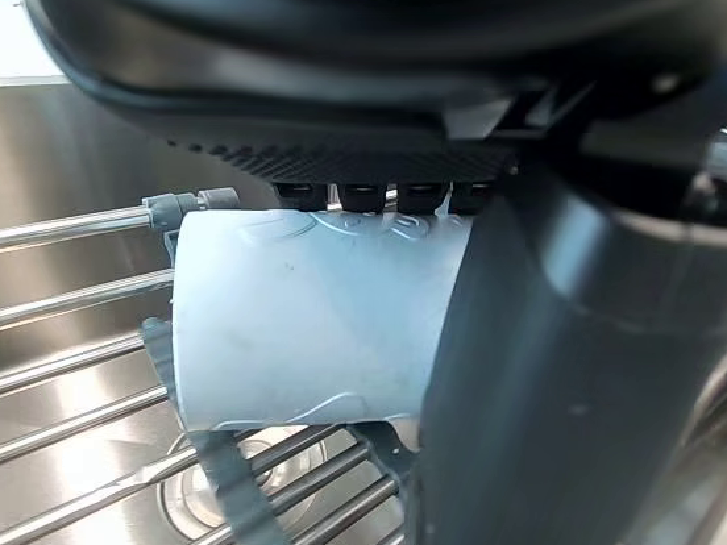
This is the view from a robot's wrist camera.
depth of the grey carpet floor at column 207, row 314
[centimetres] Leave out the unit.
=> No grey carpet floor visible
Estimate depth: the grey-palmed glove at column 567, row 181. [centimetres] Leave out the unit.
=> No grey-palmed glove in this image
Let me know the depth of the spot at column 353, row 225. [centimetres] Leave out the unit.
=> 9.1
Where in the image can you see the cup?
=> column 311, row 321
